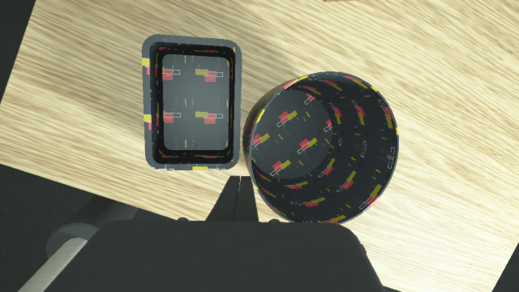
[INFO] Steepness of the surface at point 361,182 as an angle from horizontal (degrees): 88
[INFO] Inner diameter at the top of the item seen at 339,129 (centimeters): 18.5
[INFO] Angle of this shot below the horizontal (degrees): 76
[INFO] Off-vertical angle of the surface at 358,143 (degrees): 5
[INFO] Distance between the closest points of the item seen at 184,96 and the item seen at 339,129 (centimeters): 0.5
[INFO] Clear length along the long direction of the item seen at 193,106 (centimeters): 14.7
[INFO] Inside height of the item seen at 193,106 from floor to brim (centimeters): 9.7
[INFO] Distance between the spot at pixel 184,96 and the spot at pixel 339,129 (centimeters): 26.2
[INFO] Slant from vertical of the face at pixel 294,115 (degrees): 90
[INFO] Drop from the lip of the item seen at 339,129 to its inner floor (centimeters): 15.6
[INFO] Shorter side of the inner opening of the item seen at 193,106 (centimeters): 10.1
